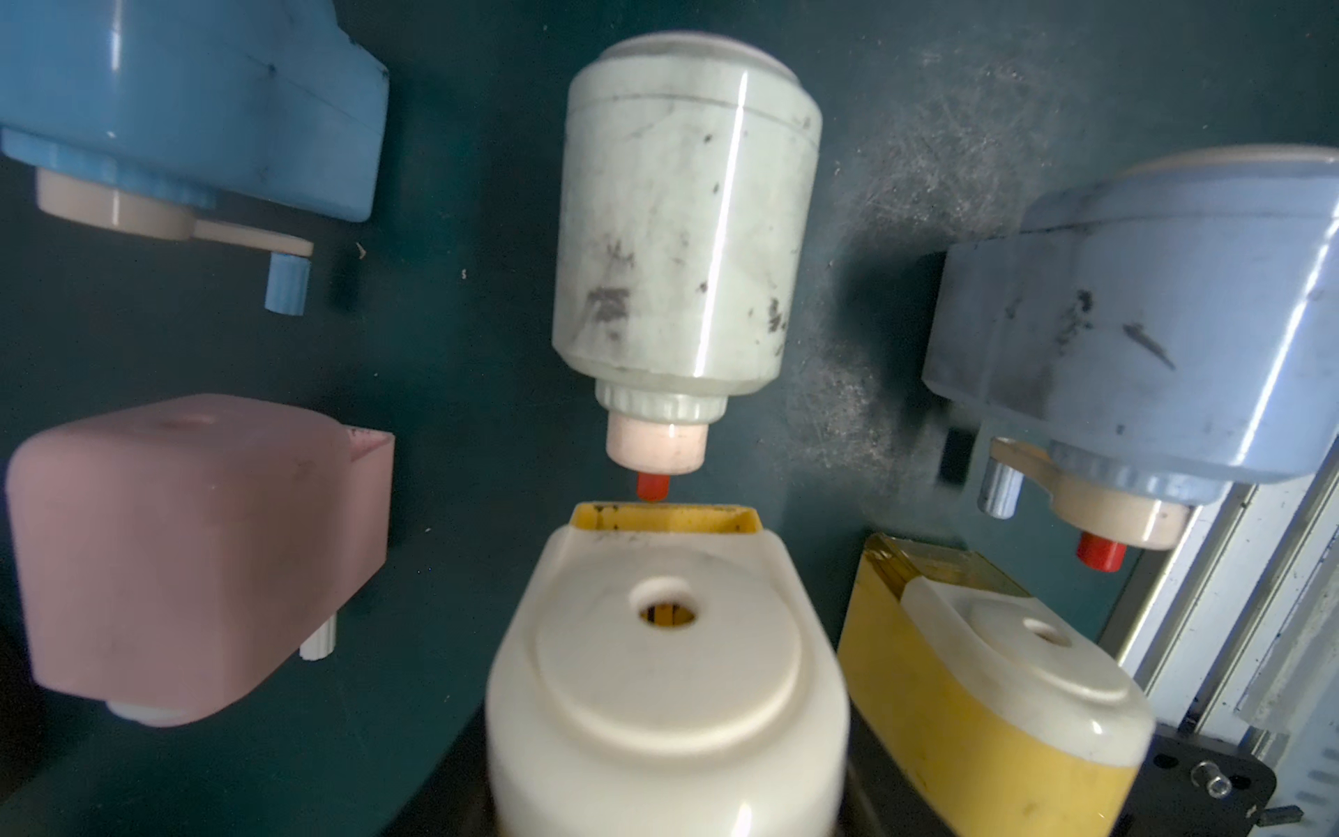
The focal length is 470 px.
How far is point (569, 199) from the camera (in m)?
0.097
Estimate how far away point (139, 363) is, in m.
0.180
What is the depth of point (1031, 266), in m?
0.124
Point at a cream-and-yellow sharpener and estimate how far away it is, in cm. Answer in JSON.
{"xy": [667, 688], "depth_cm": 6.0}
